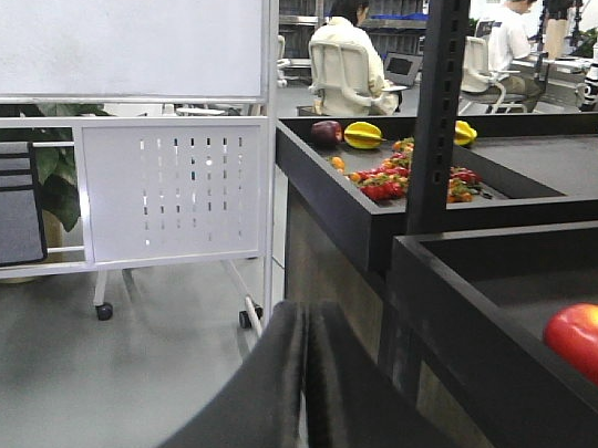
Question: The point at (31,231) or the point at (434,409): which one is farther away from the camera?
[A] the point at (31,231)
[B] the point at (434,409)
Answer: [A]

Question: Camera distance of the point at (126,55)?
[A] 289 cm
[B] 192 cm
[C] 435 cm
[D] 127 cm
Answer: [D]

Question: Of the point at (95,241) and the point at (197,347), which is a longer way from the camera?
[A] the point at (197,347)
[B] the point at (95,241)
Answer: [A]

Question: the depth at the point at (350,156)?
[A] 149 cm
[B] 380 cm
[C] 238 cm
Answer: [A]

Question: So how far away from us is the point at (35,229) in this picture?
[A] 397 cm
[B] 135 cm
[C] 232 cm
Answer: [B]

